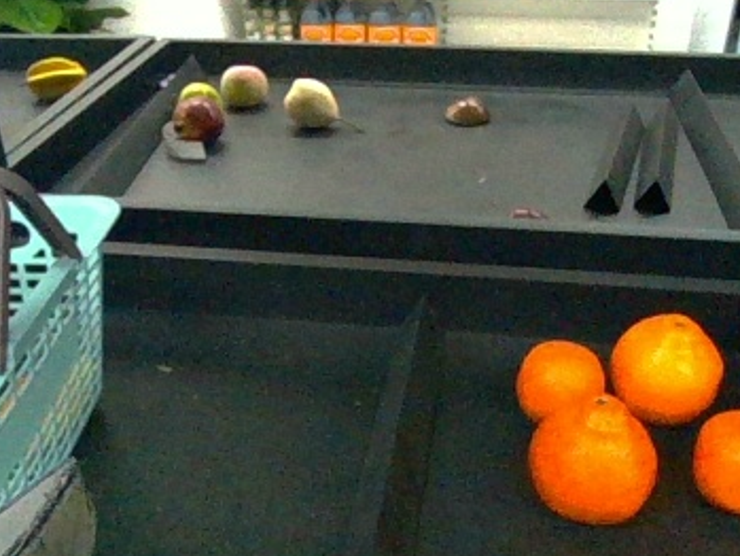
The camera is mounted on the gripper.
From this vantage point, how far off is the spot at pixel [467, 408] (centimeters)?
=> 76.4 cm
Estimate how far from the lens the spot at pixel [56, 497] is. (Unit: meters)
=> 0.089 m
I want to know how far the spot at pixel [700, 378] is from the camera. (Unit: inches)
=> 27.7 in
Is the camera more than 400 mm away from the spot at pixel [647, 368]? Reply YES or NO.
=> YES
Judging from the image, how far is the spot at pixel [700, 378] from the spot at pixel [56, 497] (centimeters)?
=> 69.0 cm
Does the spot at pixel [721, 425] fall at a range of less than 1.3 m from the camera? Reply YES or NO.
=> YES
